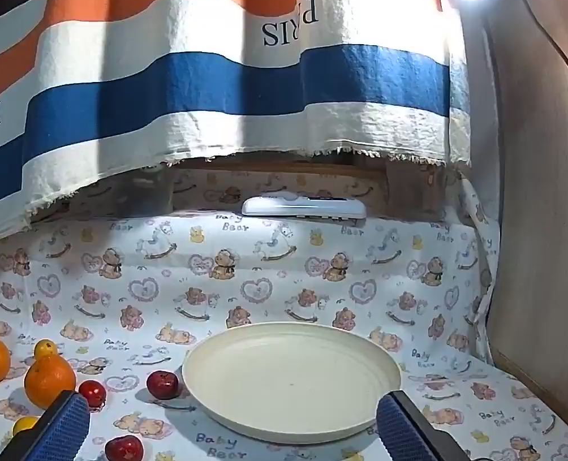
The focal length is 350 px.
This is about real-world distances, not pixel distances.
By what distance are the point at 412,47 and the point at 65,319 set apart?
1.710 feet

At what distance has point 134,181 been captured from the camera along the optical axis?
385mm

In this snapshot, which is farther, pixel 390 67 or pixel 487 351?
pixel 487 351

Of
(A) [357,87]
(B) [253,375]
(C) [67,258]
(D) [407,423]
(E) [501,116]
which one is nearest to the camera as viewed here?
(D) [407,423]

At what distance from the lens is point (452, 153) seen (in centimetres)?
34.0

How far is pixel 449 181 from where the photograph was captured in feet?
1.446

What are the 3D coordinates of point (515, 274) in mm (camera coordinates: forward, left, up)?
(377, -302, -40)

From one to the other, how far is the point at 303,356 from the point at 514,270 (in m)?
0.298

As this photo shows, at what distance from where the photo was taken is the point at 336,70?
0.330 meters

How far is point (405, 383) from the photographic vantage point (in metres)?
0.330

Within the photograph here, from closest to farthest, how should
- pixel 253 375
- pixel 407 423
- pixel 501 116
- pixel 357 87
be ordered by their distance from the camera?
pixel 407 423 < pixel 253 375 < pixel 357 87 < pixel 501 116

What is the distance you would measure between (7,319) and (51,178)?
0.246m

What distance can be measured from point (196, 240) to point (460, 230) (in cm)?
33.5

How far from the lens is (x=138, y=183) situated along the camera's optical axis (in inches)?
15.23

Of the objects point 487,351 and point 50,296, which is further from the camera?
point 487,351

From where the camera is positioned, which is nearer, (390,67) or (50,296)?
(390,67)

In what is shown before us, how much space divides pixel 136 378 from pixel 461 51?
1.634 feet

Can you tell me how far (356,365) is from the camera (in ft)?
1.068

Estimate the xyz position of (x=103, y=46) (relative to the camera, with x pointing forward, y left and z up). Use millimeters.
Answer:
(305, 183, 213)

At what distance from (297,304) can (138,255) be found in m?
0.195

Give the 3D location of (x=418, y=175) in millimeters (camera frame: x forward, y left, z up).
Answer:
(423, -174, 75)

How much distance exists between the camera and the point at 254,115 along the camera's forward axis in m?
0.412

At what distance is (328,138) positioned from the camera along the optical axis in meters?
0.348
